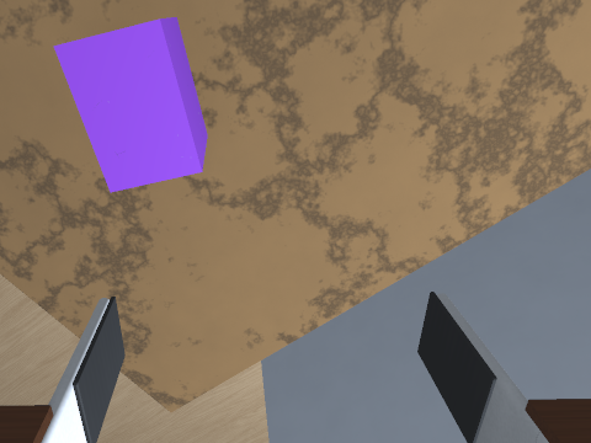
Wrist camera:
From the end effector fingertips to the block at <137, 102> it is 157 mm.
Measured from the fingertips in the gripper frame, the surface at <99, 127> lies 90 mm left, 32 mm up and 135 mm forward.
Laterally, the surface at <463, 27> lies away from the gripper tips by 150 mm right.
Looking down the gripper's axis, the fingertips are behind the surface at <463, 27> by 223 mm.
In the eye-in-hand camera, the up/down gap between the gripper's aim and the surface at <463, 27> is 83 mm up.
